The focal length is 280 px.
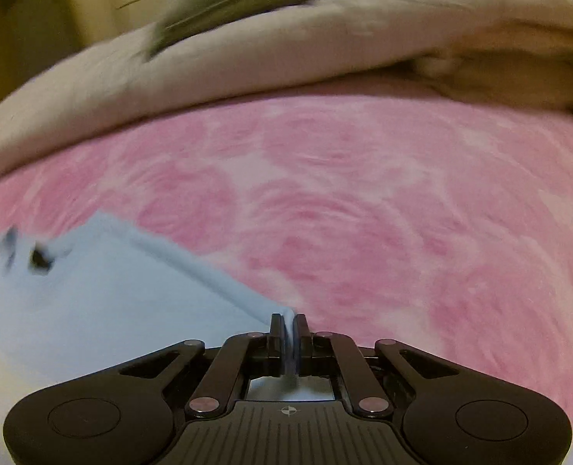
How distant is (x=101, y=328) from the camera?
13.9cm

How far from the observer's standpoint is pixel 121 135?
307mm

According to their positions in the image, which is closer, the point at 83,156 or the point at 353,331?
the point at 353,331

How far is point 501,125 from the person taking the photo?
272 millimetres

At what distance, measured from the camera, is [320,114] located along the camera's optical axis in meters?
0.281

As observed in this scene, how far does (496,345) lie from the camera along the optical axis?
12.8 cm

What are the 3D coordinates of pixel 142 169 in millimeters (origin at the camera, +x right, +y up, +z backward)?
(-140, 64, -254)

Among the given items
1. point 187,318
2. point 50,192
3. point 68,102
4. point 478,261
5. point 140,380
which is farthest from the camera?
point 68,102

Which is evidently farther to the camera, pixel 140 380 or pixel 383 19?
pixel 383 19

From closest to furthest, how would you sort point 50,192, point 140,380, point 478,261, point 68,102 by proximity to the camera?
point 140,380 → point 478,261 → point 50,192 → point 68,102

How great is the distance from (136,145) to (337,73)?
26.2cm

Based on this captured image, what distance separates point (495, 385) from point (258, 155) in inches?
9.26

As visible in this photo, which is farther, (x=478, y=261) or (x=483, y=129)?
(x=483, y=129)

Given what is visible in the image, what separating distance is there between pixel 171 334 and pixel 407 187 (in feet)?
0.637

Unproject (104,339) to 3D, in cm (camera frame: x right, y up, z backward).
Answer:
(-10.5, -6.0, -13.4)

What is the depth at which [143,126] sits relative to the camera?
30.9 cm

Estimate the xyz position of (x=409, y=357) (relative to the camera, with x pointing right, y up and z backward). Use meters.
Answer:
(0.039, -0.039, -0.078)

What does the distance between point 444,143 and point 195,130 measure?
256 mm

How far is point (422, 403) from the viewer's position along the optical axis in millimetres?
52

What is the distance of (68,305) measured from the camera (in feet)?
0.505

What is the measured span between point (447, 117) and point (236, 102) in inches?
9.74

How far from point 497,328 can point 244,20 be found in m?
0.421

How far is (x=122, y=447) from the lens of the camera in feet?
0.118
